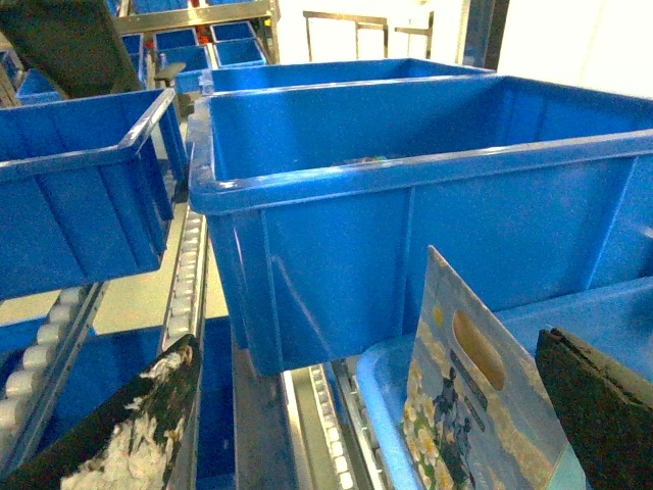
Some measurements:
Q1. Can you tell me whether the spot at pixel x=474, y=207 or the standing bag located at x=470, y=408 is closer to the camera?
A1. the standing bag located at x=470, y=408

